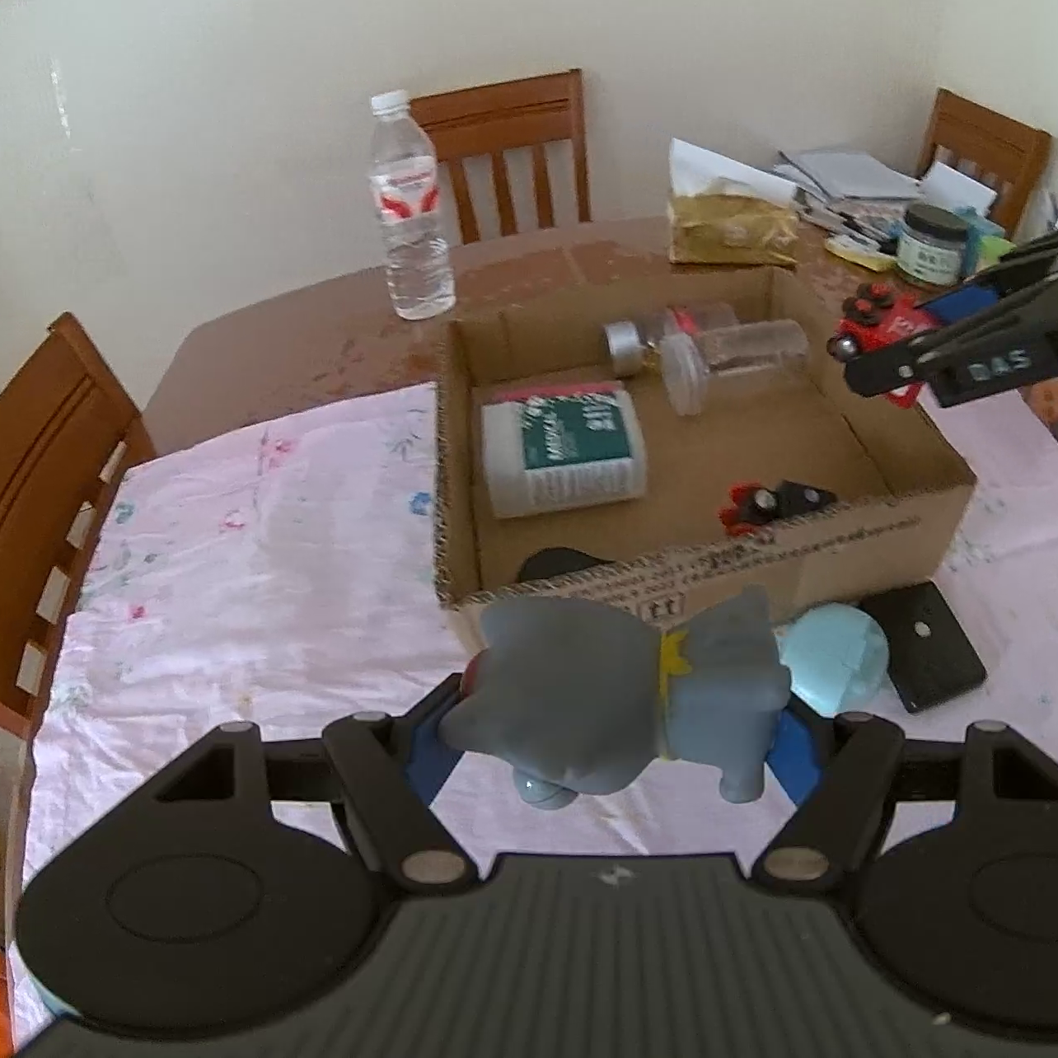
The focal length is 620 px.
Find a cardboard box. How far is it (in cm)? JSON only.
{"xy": [839, 564], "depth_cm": 26.9}
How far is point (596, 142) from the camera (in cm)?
112.0
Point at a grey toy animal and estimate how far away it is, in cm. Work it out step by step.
Position in the image: (578, 691)
Endpoints: (458, 703), (789, 693)
Apparent size = sqrt((789 - 458)**2 + (703 - 693)**2) = 331 px
True size ~ 6.6 cm
Depth = focal length * true size / apparent size = 620 * 6.6 / 331 = 12.4 cm
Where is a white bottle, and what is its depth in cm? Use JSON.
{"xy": [404, 170], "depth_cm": 42.6}
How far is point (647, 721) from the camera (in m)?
0.120
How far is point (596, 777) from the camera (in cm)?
11.3
